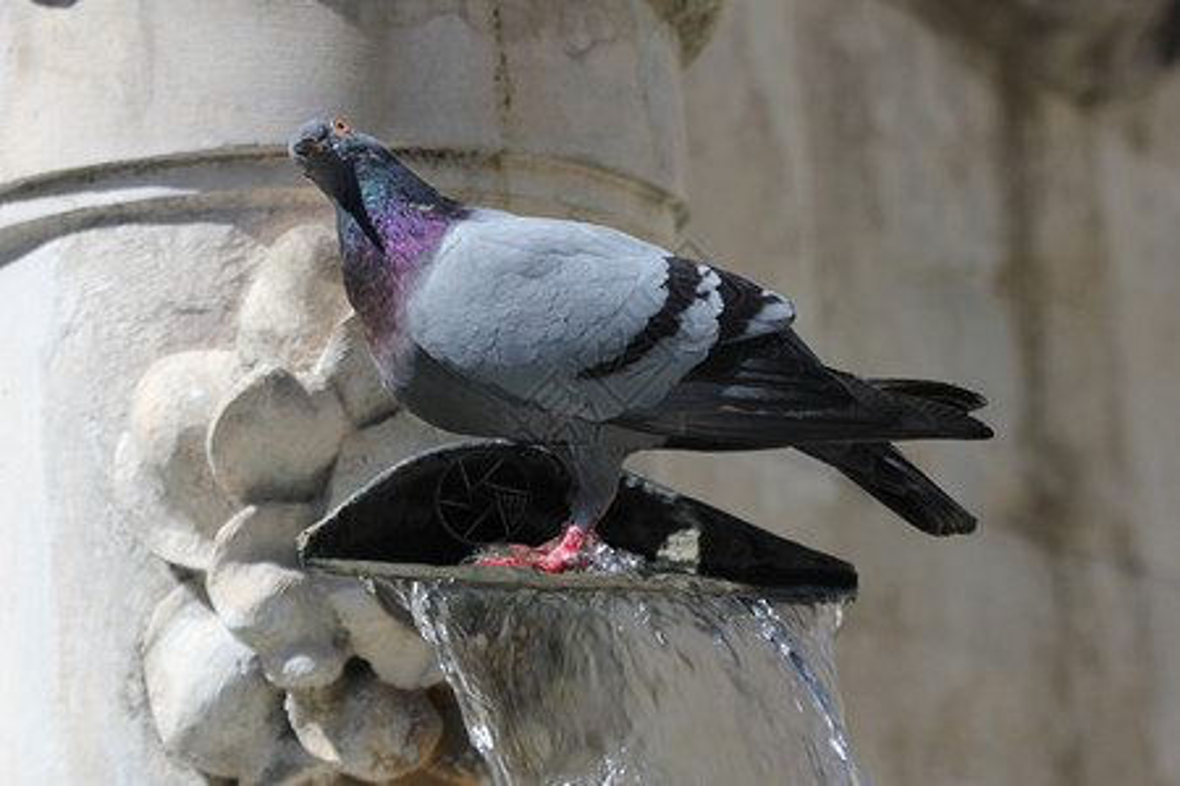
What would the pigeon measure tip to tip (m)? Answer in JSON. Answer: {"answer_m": 0.32}
